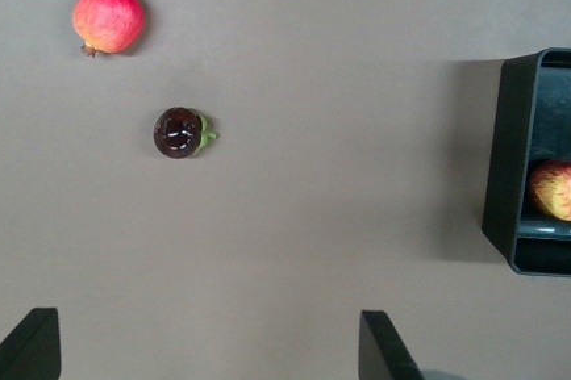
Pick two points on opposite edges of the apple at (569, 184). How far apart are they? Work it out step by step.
Real size ≈ 6.7 cm
Endpoints: (569, 162), (569, 221)
Apparent size = 221 - 162 = 59 px
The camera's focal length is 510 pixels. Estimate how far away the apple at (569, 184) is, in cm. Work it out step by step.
Depth = focal length · real size / apparent size = 510 · 6.7 / 59 = 57.9 cm
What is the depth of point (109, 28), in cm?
57.0
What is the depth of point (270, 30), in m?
0.621
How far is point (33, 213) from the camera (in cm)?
67.6
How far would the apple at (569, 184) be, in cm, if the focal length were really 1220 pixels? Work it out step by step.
Depth = focal length · real size / apparent size = 1220 · 6.7 / 59 = 138.5 cm
